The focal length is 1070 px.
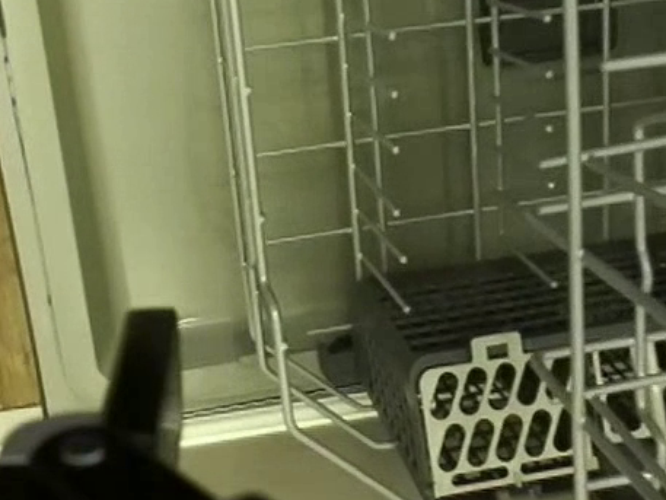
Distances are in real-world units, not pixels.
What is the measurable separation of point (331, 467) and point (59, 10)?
342 millimetres

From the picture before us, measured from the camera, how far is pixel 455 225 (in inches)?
29.40

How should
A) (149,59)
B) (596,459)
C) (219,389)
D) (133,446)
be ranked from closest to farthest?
(133,446) < (596,459) < (149,59) < (219,389)

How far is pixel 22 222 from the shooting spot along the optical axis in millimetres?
687

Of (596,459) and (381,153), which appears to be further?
(381,153)

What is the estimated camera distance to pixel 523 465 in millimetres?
571

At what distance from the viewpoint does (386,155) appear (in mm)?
721

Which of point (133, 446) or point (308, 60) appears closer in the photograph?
point (133, 446)

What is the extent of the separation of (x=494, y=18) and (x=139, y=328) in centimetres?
58.8

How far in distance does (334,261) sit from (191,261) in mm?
98

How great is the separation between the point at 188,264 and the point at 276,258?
0.196ft

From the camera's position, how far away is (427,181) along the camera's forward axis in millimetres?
733

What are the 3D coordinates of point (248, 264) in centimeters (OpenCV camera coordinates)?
(-5.8, 1.0, 71.8)

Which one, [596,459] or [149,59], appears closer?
[596,459]

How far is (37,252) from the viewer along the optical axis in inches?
27.27

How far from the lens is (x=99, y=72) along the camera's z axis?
2.200 ft

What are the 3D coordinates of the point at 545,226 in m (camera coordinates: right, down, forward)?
(0.147, -0.016, 0.752)

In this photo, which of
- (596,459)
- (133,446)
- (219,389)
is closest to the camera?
(133,446)

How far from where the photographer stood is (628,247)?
0.717 m

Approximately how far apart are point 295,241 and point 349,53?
0.428ft

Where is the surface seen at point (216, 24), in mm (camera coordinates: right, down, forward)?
(-73, -140, 661)

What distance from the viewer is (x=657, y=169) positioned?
2.513 feet

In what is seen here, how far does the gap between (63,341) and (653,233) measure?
41.0cm
